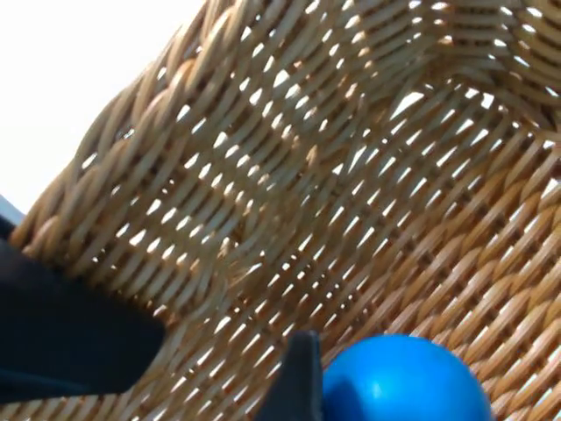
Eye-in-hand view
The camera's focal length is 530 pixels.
1. Which is further into the scene, the spot at pixel (185, 305) or the spot at pixel (558, 340)?
the spot at pixel (558, 340)
2. distance from camera to the spot at pixel (161, 73)?
~14.3 cm
3. What's the length of the vector from the spot at pixel (183, 402) to the spot at pixel (478, 294)?
~11.5 cm
4. Compute the depth of the spot at pixel (78, 210) in camera coordinates.
~14.0 cm
5. quick check: the spot at pixel (159, 251) or the spot at pixel (183, 402) closer to cam?
the spot at pixel (159, 251)
6. What's the depth of the spot at pixel (478, 294) in this frame?
~20.1 cm
7. how far apart the spot at pixel (78, 210) and the spot at pixel (185, 305)
~4.6 cm
8. how far apart the spot at pixel (159, 251) and the spot at pixel (558, 340)
~14.6 cm
